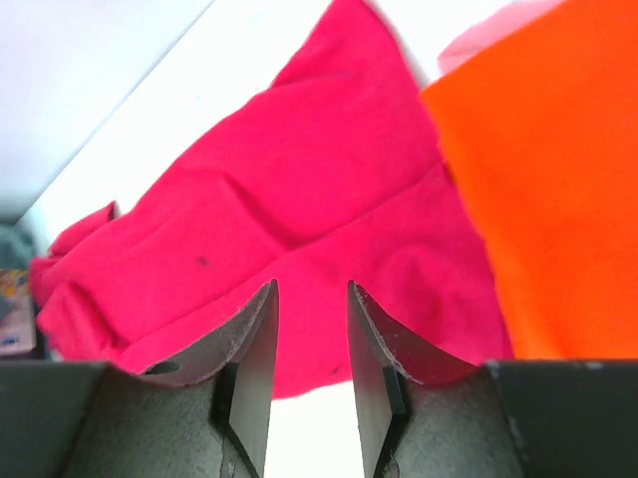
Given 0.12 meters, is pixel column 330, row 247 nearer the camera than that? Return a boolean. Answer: False
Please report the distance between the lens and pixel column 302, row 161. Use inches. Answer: 12.6 inches.
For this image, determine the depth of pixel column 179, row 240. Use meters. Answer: 0.413 meters.
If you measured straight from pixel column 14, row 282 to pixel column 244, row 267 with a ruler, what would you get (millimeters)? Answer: 452 millimeters.
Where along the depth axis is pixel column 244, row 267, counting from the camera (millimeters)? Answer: 362 millimeters.
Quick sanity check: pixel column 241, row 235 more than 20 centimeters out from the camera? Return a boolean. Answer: True
